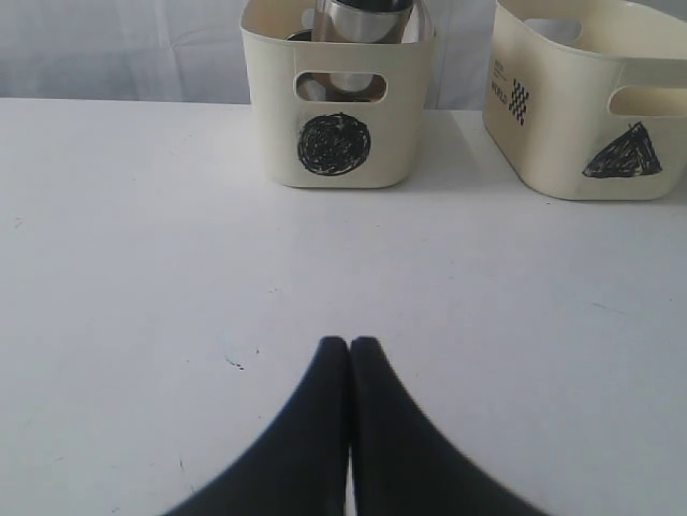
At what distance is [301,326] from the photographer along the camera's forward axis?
14.18 inches

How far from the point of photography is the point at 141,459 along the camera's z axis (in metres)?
0.28

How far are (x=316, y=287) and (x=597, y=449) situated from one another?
20.5 cm

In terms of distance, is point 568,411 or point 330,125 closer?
point 568,411

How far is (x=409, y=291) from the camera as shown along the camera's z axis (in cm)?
39.5

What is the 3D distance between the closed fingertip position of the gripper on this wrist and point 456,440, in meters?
0.20

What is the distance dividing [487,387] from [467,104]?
0.55 meters

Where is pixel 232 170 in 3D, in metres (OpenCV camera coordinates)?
(-0.113, -0.066, 0.545)

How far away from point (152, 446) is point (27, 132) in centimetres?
46.8

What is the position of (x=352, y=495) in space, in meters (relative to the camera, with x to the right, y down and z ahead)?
(0.002, 0.048, 0.099)

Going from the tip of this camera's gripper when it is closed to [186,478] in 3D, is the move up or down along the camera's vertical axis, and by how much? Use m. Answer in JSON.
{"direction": "down", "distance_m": 0.091}

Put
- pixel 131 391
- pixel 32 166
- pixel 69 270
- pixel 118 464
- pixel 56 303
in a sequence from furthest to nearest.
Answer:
pixel 32 166, pixel 69 270, pixel 56 303, pixel 131 391, pixel 118 464

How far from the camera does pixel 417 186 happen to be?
0.53 metres

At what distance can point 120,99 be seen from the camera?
0.77m

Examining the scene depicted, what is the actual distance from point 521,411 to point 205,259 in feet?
0.83

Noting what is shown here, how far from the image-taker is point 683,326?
1.243 feet

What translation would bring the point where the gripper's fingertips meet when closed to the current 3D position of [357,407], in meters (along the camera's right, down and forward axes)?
(0.001, -0.003, -0.031)

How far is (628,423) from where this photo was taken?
1.008ft

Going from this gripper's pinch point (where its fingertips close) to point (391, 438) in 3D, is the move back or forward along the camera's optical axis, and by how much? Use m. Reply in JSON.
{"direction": "back", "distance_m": 0.042}

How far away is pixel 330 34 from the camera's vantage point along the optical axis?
439 millimetres

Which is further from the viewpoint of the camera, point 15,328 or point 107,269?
point 107,269

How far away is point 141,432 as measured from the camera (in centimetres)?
29.0

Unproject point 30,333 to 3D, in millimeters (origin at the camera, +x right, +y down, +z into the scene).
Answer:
(-202, 64, 346)

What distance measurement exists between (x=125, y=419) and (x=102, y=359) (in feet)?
0.17

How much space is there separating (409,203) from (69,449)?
33.6 centimetres

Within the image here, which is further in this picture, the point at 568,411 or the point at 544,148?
the point at 544,148

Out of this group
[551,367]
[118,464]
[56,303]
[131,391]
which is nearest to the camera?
[118,464]
